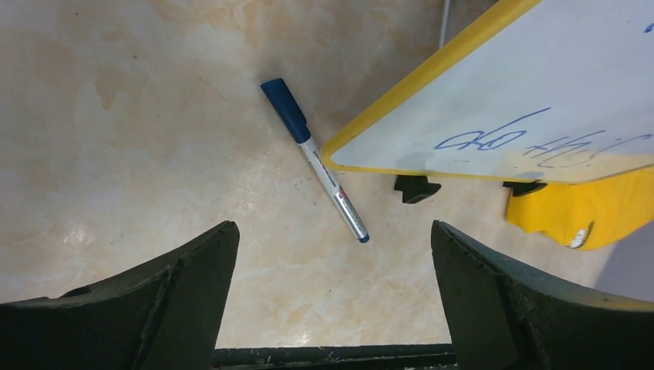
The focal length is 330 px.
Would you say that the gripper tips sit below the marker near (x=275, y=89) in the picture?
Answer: yes
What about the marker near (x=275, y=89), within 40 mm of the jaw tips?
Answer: no
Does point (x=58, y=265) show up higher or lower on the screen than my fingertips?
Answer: lower
